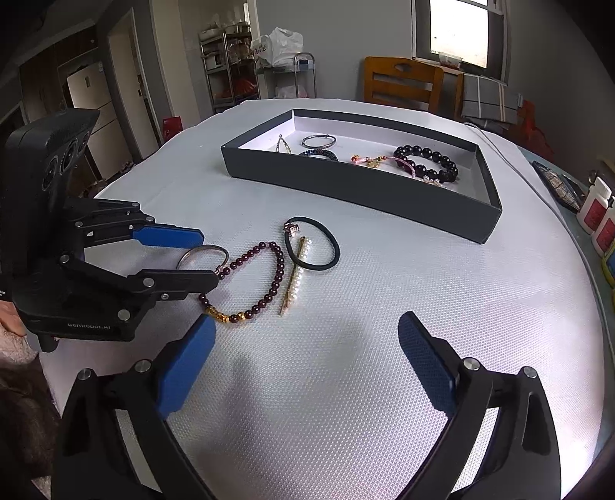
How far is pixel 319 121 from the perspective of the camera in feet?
1.089

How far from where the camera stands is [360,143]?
309mm

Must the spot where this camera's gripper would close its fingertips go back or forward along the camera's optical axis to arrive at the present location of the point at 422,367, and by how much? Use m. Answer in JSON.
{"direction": "back", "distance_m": 0.049}

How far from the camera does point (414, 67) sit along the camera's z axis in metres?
0.793

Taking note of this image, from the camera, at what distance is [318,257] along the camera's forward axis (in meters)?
0.175

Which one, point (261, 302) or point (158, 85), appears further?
point (158, 85)

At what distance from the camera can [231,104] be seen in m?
2.063

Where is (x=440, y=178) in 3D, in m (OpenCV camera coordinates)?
(0.153, -0.084, 0.227)

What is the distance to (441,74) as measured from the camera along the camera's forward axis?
71.8cm

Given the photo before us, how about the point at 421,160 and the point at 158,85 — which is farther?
the point at 158,85

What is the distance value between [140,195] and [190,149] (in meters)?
0.144

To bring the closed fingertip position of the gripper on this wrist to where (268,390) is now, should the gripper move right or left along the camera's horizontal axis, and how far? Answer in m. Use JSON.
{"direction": "left", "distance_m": 0.021}

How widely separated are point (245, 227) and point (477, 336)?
20.4 cm

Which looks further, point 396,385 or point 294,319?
point 294,319

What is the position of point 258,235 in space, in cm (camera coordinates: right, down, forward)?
(-3.9, -1.5, 19.7)

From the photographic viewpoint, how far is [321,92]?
1142 millimetres

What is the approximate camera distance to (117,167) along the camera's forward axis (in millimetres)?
2321

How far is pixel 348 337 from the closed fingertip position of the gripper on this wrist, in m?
0.029

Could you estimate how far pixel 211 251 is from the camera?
18.8 centimetres

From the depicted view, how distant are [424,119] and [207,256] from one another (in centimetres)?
52.2

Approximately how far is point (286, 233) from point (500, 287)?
18.4 cm

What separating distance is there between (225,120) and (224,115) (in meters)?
0.065

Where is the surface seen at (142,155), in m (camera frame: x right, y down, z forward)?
(-2.234, -1.328, 2.487)

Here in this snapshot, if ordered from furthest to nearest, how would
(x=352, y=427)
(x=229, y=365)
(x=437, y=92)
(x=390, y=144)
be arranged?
(x=437, y=92) → (x=390, y=144) → (x=229, y=365) → (x=352, y=427)

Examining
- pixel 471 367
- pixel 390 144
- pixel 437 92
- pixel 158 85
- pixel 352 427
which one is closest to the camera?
pixel 471 367

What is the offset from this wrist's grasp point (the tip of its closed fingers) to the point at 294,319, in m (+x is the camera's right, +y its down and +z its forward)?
(-0.008, 0.005, 0.014)

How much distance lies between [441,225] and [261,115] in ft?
1.518
